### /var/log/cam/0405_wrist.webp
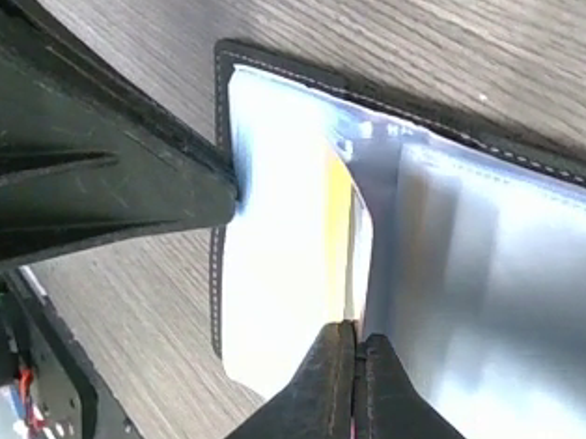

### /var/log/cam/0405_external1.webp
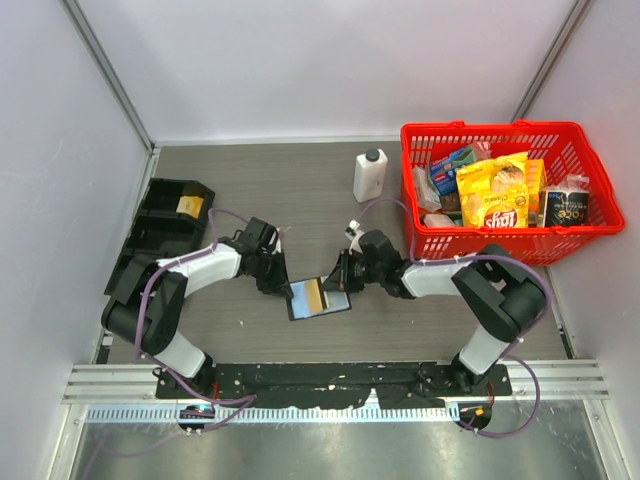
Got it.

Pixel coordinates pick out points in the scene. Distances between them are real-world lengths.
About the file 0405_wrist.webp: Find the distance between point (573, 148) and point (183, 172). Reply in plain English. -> Just about 0.105 meters.
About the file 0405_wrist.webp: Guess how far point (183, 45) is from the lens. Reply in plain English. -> Approximately 0.233 meters.
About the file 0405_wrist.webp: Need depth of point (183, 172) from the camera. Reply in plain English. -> Point (183, 172) sits about 0.196 meters away.
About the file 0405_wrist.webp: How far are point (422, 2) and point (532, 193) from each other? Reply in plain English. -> About 0.046 meters, straight-line.
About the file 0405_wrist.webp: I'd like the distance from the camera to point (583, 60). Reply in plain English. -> Maybe 0.121 meters.
